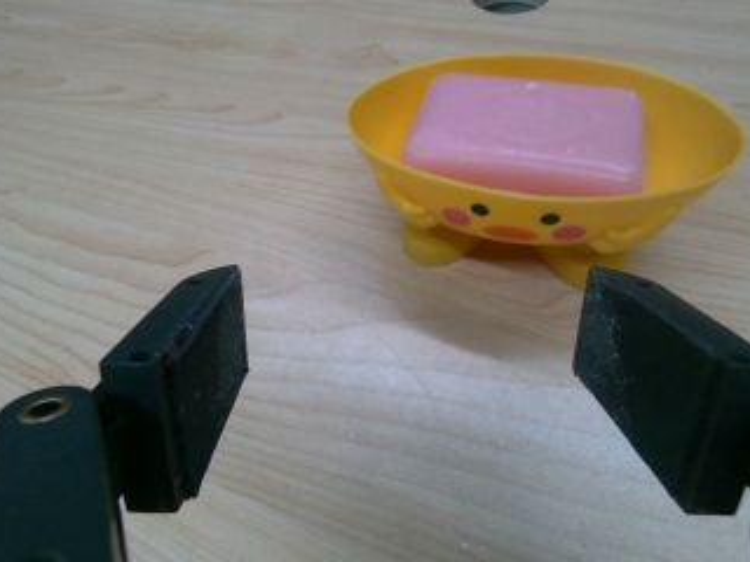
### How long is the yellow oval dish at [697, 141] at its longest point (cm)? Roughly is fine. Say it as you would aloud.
Eleven centimetres

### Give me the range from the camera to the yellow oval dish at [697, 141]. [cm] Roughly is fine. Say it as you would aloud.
Seventeen centimetres

